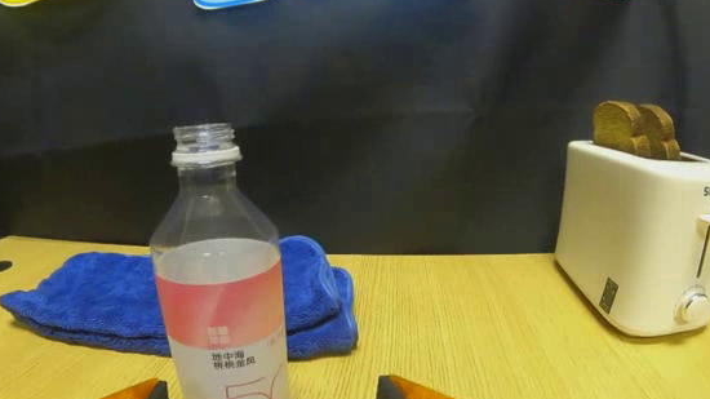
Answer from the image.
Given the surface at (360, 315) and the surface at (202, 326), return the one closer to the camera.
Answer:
The surface at (202, 326), I think.
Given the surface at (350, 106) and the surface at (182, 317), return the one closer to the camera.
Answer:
The surface at (182, 317), I think.
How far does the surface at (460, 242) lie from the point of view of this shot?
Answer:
52.5 cm or so.
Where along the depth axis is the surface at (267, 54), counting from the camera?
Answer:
Approximately 48.5 cm.
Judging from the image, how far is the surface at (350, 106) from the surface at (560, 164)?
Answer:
About 28.5 cm, straight-line.
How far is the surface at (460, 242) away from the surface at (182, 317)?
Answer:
It's about 42.6 cm.
